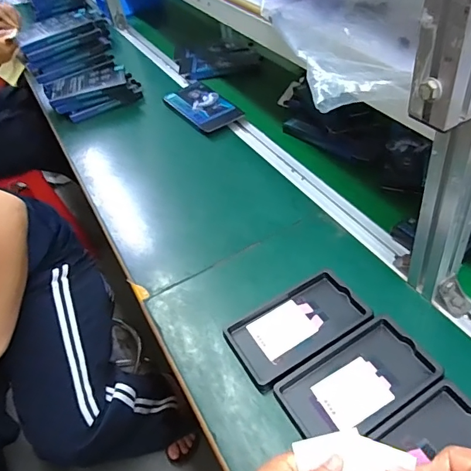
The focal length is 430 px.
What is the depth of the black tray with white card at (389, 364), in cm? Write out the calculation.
Edges: (294, 426), (415, 344)
Real size ≈ 15.7 cm
Size in pixels = √((415 − 294)² + (426 − 344)²) = 146 px
Depth = focal length × real size / size in pixels = 430 × 15.7 / 146 = 46.2 cm
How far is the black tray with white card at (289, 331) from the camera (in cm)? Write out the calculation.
Edges: (241, 365), (350, 290)
Real size ≈ 15.9 cm
Size in pixels = √((350 − 241)² + (365 − 290)²) = 132 px
Depth = focal length × real size / size in pixels = 430 × 15.9 / 132 = 51.8 cm
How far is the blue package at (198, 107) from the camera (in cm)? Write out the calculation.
Edges: (163, 98), (243, 115)
Real size ≈ 17.1 cm
Size in pixels = √((243 − 163)² + (115 − 98)²) = 82 px
Depth = focal length × real size / size in pixels = 430 × 17.1 / 82 = 89.7 cm
